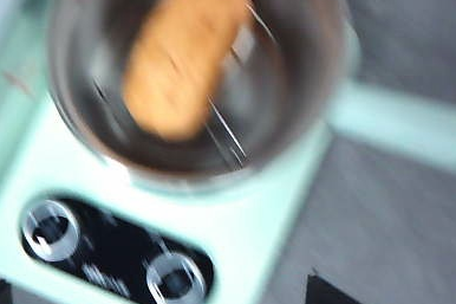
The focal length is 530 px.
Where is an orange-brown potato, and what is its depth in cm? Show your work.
Pixel: (189, 31)
Opposite edges: (139, 32), (221, 69)
Size in pixels = sqrt((221 - 139)**2 + (69 - 32)**2) = 90 px
Actual size ~ 4.7 cm
Distance = focal length * actual size / size in pixels = 530 * 4.7 / 90 = 27.7 cm
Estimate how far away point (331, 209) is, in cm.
39.7
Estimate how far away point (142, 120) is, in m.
0.289
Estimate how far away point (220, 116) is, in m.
0.299
